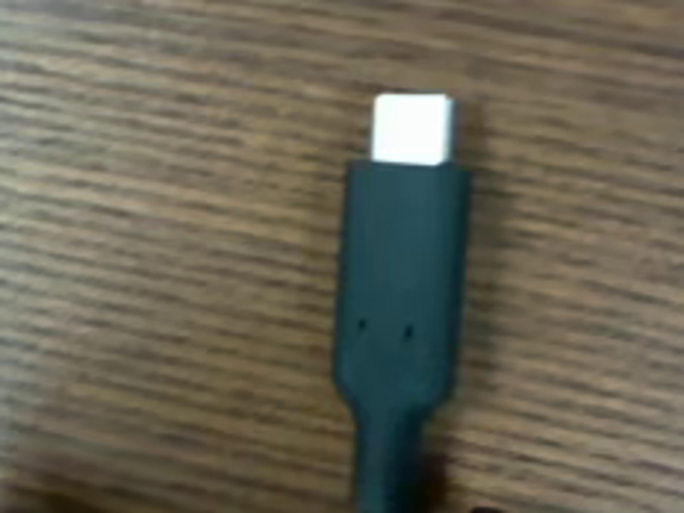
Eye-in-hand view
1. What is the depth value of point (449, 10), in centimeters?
9.6 cm or so.
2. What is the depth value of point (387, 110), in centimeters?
9.4 cm or so.
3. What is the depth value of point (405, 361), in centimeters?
9.5 cm or so.
